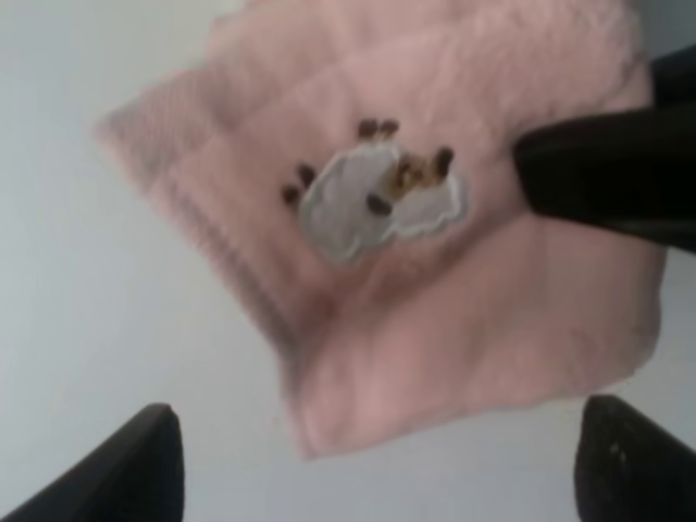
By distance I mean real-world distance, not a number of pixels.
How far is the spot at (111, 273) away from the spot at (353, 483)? 13.3 centimetres
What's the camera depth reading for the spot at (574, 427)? 29.1 centimetres
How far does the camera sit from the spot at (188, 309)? 26.5 centimetres
